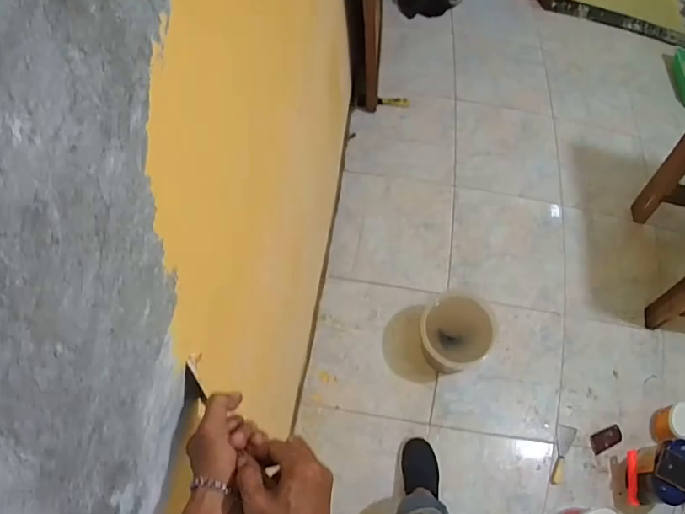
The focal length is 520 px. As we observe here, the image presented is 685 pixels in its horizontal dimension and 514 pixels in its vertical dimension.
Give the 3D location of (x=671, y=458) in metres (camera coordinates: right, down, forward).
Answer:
(0.967, 0.511, 1.166)

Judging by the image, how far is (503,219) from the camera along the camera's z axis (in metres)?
1.754

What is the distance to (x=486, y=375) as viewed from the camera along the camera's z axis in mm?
1503

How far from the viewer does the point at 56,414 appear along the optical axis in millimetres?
288

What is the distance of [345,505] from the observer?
52.93 inches

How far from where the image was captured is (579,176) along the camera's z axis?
184.9 centimetres

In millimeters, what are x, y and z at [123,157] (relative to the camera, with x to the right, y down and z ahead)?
(-156, -75, 349)

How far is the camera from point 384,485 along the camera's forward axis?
136.9 cm

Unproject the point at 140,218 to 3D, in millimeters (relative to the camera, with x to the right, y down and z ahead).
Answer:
(-158, -33, 387)

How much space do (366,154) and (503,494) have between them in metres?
1.229

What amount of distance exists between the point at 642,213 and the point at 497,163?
1.967 ft

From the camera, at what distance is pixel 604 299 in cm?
163.6

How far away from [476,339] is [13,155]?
4.352ft

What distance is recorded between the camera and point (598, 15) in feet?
7.471

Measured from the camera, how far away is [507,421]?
1.459 meters

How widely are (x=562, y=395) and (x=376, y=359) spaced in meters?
0.614
